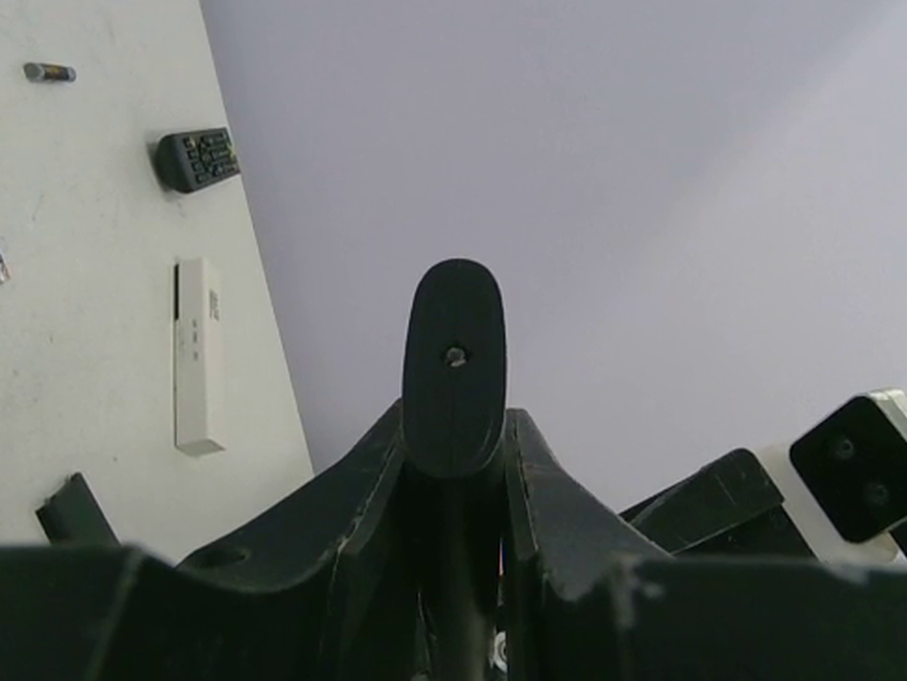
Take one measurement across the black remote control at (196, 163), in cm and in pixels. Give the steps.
Real span ≈ 4.5 cm
Edge pixels: (189, 133), (202, 187)
Span in pixels = √((202 − 189)² + (187 − 133)²) = 56 px
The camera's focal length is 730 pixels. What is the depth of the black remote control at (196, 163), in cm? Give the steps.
Depth = focal length × real span / span in pixels = 730 × 4.5 / 56 = 58.7 cm
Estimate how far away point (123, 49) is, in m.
0.560
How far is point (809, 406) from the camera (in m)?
0.842
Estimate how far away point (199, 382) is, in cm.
52.1
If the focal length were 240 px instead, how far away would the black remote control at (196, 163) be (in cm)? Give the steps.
Depth = focal length × real span / span in pixels = 240 × 4.5 / 56 = 19.3 cm
